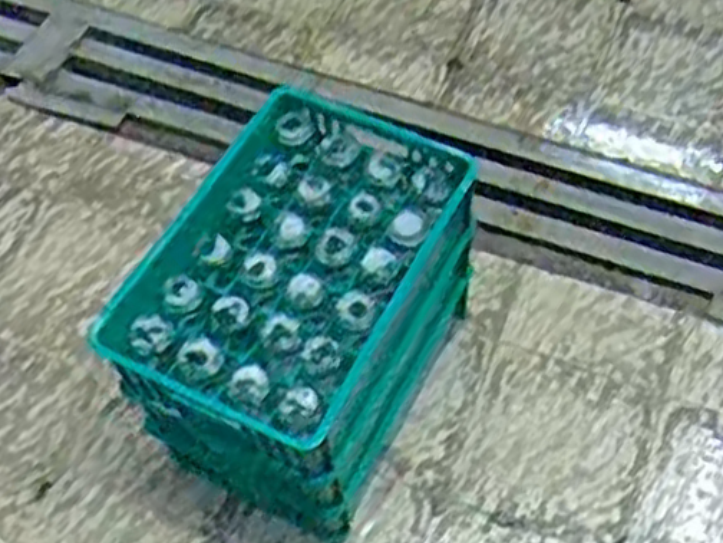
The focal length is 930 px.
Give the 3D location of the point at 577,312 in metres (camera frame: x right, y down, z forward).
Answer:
(0.388, 0.074, 1.650)

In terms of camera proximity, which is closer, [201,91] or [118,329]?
[118,329]

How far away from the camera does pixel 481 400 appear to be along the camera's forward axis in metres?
1.572

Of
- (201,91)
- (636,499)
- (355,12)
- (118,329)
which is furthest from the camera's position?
(201,91)

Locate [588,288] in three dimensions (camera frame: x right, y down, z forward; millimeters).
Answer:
(414, 30, 1667)

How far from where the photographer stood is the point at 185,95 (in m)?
2.125

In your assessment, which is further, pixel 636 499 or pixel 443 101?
pixel 443 101

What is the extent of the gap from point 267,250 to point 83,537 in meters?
0.571

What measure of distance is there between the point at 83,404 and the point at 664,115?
4.088 ft

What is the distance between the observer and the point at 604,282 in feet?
5.521

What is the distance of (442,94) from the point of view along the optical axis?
1.898 metres

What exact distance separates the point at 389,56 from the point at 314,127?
60.4 centimetres

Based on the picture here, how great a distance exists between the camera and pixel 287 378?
1.202 m

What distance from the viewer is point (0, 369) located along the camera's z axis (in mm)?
1664

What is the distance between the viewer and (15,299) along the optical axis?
1751mm

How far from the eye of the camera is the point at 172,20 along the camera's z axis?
2152 millimetres

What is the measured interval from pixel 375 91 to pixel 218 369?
968 millimetres

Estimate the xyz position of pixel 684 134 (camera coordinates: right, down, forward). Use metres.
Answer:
(0.670, -0.285, 1.884)

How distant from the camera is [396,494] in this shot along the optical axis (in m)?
1.480

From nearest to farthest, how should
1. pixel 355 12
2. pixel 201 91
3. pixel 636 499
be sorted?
1. pixel 636 499
2. pixel 355 12
3. pixel 201 91

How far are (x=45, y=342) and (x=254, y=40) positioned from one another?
81.1cm

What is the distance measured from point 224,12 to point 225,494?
1.112 metres

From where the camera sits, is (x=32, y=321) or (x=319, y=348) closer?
(x=319, y=348)
